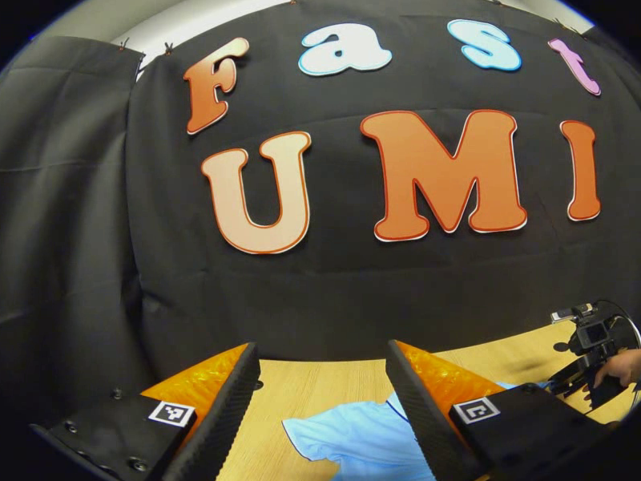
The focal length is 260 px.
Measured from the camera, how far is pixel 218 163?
63.2cm

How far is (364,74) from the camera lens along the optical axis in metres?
0.494

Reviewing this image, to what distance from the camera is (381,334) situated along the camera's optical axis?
25.32 inches

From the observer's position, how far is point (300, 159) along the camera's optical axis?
0.576 meters

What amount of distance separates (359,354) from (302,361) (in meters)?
0.180

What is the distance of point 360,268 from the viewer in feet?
1.994

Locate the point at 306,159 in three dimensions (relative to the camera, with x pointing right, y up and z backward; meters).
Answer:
(-0.033, 0.215, -0.574)

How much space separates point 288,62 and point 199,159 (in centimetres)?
40.3

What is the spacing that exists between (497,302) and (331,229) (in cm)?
50.5

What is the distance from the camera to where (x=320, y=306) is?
65.7 centimetres

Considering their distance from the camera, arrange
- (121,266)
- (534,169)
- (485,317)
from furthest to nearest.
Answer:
1. (121,266)
2. (485,317)
3. (534,169)

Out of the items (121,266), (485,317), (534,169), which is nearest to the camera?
(534,169)

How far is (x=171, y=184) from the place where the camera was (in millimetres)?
682

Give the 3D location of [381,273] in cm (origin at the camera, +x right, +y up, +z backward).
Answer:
(14.8, -9.1, -60.0)

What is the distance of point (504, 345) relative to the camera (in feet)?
1.798

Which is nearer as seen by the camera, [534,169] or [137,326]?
[534,169]

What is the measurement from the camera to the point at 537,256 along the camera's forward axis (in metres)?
0.488

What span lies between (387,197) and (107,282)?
2.836ft

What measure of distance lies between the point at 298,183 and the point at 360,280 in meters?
0.308

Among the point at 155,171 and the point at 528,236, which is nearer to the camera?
the point at 528,236

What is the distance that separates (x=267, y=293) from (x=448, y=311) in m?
0.493

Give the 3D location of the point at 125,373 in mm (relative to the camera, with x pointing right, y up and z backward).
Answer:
(-656, -509, -555)

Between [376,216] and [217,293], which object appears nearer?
[376,216]
